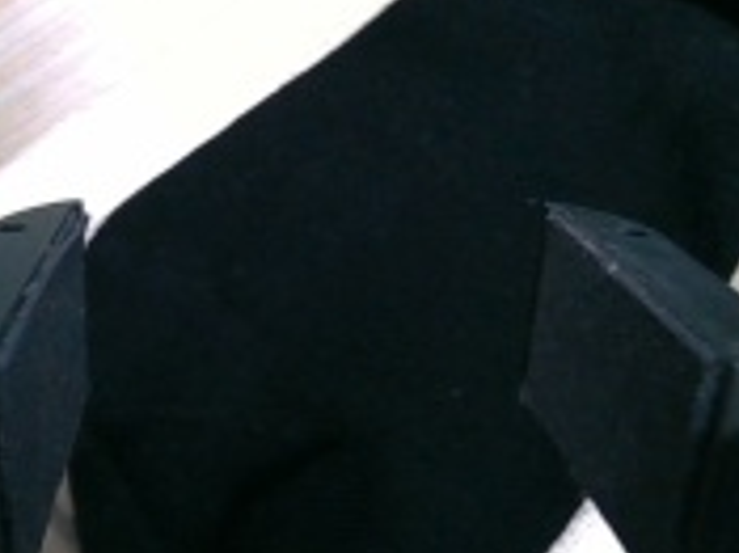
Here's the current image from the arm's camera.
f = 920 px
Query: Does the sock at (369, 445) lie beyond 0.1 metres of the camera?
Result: Yes.
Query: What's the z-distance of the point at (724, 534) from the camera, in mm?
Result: Looks like 80 millimetres.
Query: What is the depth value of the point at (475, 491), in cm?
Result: The camera is 14.5 centimetres from the point at (475, 491).
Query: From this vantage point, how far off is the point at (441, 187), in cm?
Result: It's roughly 16.4 centimetres from the lens.
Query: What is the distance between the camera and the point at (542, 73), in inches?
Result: I'd say 7.1 inches.
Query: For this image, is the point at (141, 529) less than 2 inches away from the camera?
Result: No.
